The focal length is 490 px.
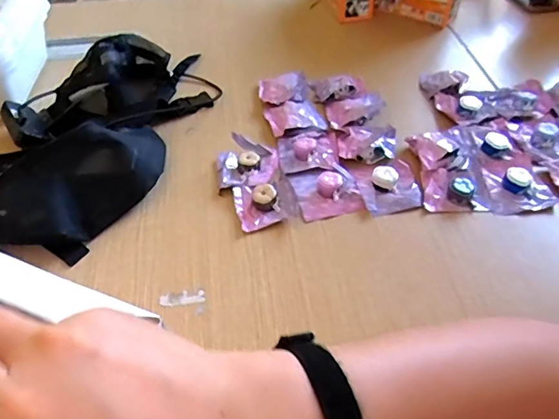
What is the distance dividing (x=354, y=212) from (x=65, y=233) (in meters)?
0.368

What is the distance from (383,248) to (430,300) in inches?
3.30

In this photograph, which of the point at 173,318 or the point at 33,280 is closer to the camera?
the point at 33,280

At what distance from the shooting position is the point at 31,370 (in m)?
0.187

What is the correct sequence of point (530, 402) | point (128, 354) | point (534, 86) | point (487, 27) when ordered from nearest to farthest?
1. point (128, 354)
2. point (530, 402)
3. point (534, 86)
4. point (487, 27)

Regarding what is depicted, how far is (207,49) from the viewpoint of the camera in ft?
3.030

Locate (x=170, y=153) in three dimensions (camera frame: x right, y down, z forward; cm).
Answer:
(-16.6, -8.5, 74.3)

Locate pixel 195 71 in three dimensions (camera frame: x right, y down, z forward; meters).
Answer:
(-0.153, -0.252, 0.883)

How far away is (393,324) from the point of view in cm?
54.1

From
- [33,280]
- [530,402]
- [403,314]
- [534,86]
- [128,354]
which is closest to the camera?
[128,354]

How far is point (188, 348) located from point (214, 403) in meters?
0.030

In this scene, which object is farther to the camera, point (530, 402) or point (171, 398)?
point (530, 402)

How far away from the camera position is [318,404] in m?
0.238

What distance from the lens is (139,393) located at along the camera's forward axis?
0.665 feet

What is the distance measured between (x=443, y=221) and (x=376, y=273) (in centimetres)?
12.2

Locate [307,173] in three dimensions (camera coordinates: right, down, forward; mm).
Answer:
(40, -52, 694)

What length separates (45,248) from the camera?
0.613 meters

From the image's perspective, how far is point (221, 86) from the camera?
850 mm

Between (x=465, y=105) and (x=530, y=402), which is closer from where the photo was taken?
(x=530, y=402)

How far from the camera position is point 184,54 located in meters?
0.918

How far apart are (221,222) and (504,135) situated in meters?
0.427

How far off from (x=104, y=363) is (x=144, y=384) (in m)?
0.019

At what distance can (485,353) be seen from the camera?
29.5 centimetres
